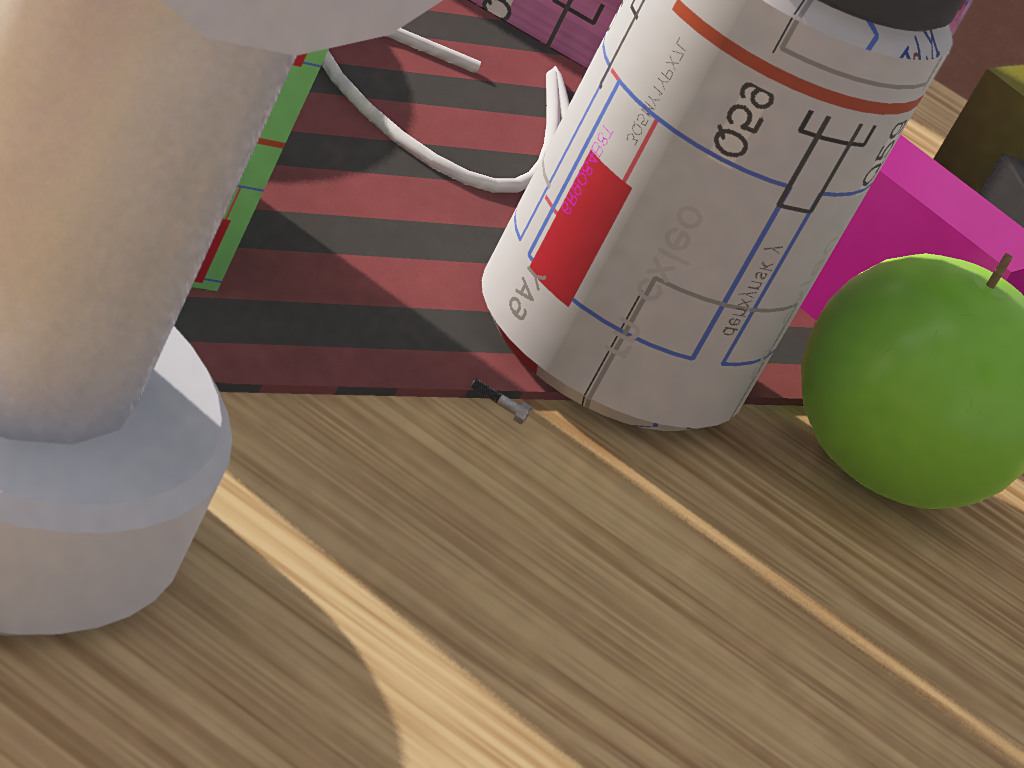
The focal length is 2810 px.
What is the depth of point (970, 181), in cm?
95.5
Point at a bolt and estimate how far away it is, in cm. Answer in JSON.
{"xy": [503, 401], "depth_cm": 72.2}
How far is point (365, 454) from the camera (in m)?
0.683
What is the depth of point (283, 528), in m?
0.642
